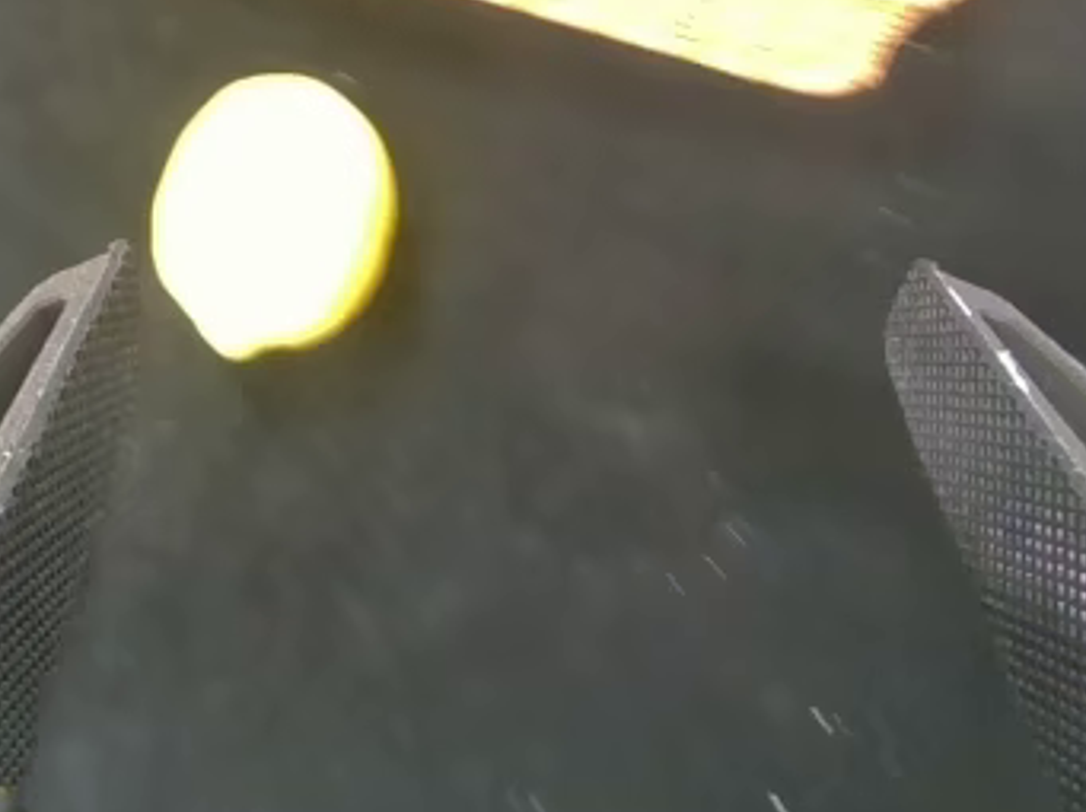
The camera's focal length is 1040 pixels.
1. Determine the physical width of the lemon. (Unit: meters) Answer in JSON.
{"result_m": 0.076}
